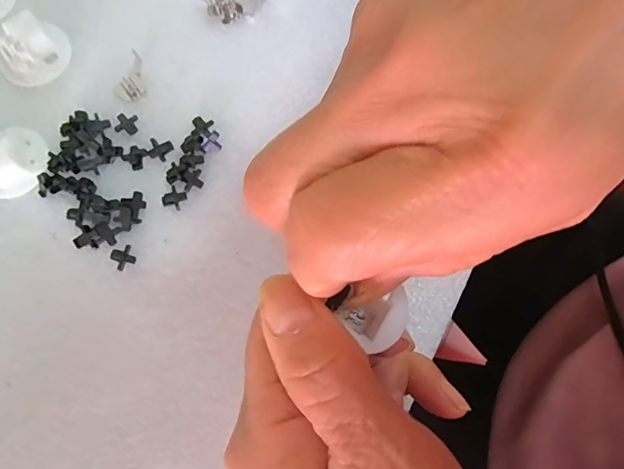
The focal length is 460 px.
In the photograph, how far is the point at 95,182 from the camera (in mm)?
201

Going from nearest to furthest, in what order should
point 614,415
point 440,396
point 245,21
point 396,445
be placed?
point 396,445 → point 440,396 → point 245,21 → point 614,415

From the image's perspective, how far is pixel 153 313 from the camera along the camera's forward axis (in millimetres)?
193

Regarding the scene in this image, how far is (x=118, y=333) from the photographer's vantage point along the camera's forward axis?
0.631 feet

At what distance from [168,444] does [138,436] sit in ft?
0.041

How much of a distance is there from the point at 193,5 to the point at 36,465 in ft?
0.682

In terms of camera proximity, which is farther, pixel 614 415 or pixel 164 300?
pixel 614 415

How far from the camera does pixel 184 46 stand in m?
0.214

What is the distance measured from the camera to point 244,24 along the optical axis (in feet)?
0.708

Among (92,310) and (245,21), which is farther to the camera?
(245,21)

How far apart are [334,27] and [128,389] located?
0.597 ft

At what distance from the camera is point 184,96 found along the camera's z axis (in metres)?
0.209

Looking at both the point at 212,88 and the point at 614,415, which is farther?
the point at 614,415

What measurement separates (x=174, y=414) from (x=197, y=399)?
0.035 ft

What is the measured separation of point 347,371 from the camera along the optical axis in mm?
115

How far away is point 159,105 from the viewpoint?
20.8 centimetres

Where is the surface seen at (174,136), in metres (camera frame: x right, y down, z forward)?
(-0.061, -0.044, 0.204)

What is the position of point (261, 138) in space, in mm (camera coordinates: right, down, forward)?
(-22, -43, 204)

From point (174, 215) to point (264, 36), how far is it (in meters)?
0.093

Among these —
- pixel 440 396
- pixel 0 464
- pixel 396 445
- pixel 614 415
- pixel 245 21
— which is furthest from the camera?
pixel 614 415

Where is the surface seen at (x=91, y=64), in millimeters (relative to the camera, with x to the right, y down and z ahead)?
(-103, -79, 215)

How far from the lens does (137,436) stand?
0.184 metres

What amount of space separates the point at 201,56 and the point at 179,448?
0.552ft
